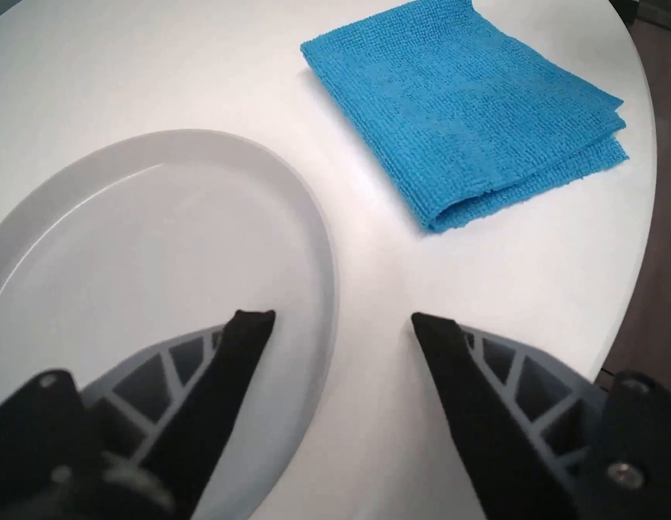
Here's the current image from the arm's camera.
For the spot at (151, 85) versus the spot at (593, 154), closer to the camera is the spot at (593, 154).
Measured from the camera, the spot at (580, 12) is 218 millimetres away.
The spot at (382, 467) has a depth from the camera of 114 millimetres.
